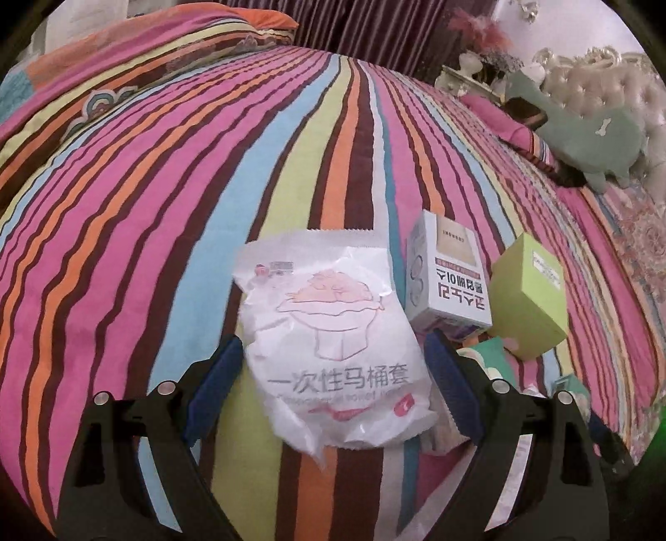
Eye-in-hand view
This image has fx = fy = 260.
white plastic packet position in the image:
[333, 349]
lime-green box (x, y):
[531, 300]
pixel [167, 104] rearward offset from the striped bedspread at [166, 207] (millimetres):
89
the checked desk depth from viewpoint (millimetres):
Not in view
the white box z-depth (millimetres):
134
